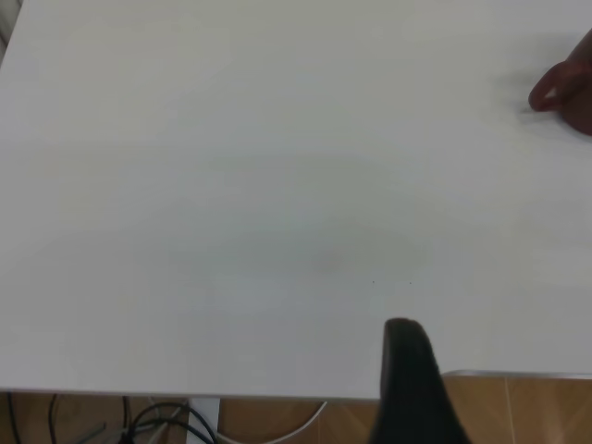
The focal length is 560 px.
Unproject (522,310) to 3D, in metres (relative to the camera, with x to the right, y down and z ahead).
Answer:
(0.190, 0.071, 0.493)

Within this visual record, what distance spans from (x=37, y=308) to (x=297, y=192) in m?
0.252

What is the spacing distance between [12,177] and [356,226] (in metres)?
0.335

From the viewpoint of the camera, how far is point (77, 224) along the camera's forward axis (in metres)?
0.531

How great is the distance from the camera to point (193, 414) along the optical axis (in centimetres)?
125.5

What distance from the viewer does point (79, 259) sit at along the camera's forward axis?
1.693ft

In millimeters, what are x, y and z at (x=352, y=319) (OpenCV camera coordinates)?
(44, 79, 490)

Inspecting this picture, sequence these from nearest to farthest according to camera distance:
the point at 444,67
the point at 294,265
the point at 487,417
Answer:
the point at 294,265 → the point at 444,67 → the point at 487,417

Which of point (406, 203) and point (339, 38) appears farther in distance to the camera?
point (339, 38)

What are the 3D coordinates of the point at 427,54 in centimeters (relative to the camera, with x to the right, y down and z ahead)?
(13.5, -18.8, 61.2)

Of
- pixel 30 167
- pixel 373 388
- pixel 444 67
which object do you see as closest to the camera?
pixel 373 388

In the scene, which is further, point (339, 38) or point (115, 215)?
point (339, 38)

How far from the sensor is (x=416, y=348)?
109 millimetres

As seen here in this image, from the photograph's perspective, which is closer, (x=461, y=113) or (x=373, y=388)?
(x=373, y=388)

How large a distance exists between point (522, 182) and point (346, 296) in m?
0.206

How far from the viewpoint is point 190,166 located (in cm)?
55.6

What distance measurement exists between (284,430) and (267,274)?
0.830 metres

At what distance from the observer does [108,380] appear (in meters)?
0.471

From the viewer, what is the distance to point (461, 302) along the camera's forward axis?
19.53 inches

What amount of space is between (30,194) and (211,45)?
242 mm

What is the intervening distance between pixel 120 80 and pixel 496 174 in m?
0.395

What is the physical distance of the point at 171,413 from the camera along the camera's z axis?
1.257 metres

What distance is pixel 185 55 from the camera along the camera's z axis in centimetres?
61.3
